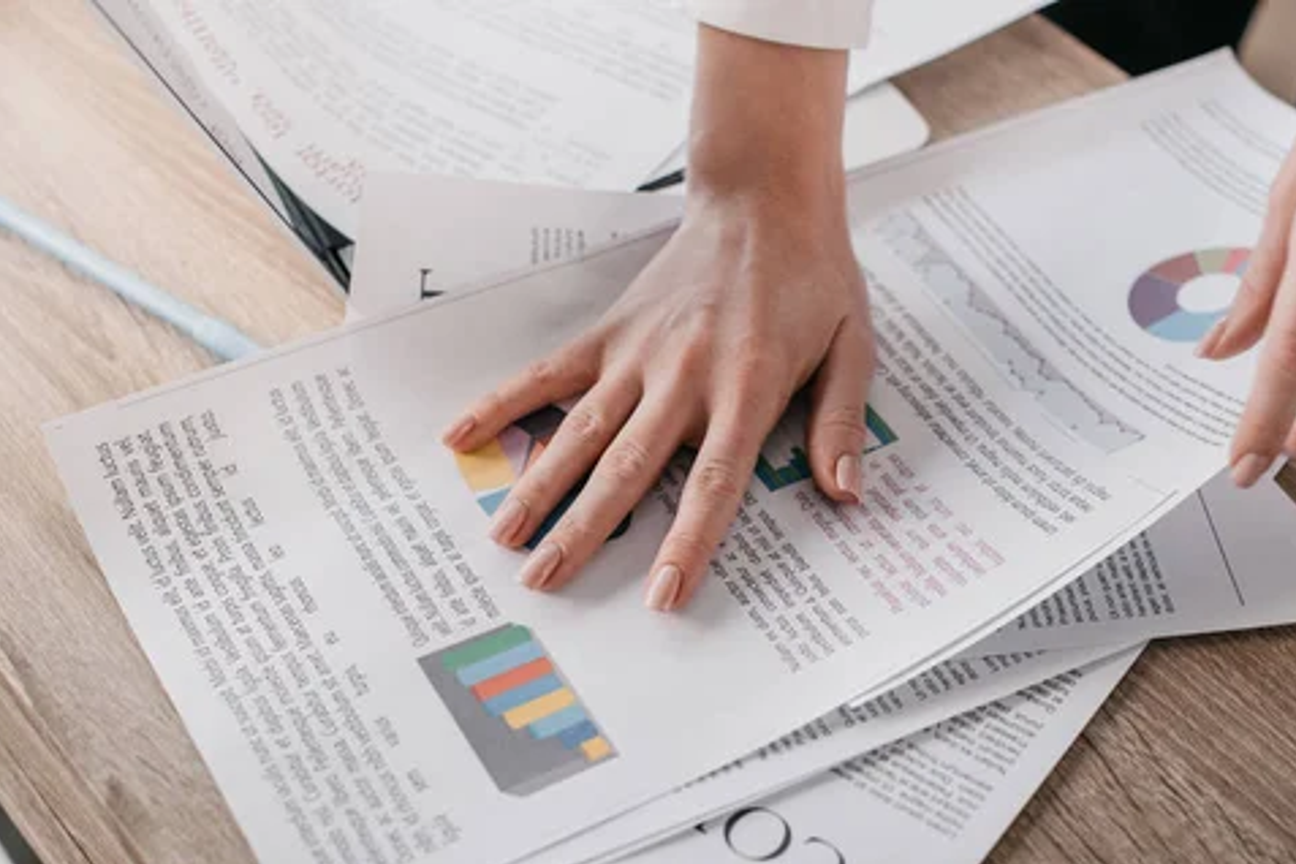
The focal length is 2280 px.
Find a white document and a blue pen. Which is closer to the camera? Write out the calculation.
White document: pixel (800, 593), depth ≈ 52.7 cm
Blue pen: pixel (110, 275), depth ≈ 59.1 cm
Compare the depths: 52.7 < 59.1
Closer to the camera: white document
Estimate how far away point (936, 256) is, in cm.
60.8
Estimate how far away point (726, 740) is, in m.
0.499
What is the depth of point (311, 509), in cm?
53.6
